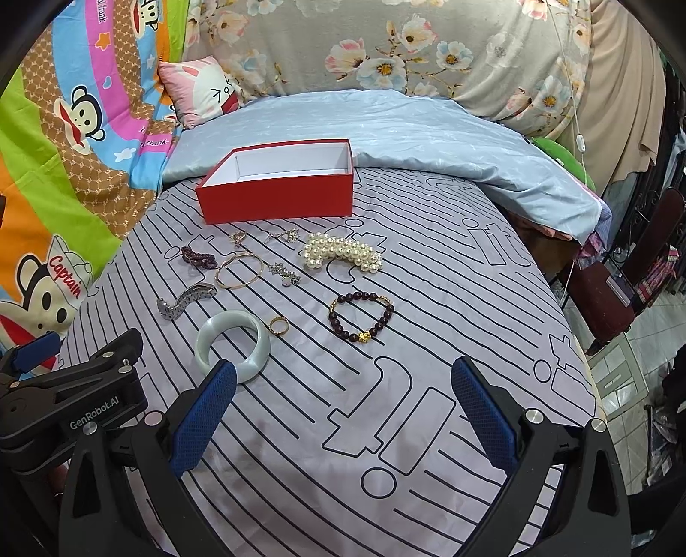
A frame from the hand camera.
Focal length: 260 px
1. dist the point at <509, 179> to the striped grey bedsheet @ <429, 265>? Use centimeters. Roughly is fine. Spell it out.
Thirty-seven centimetres
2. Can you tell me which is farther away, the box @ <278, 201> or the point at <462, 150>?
The point at <462, 150>
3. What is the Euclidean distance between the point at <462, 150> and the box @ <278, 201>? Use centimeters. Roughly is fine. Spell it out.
Forty-seven centimetres
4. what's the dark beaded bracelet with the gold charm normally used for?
It's worn around the wrist as jewelry.
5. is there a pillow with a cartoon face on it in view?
Yes, there's a pink and white one at the back left of the bed.
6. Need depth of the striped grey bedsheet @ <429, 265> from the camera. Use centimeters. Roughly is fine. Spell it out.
Thirty centimetres
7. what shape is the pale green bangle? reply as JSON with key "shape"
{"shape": "ring"}
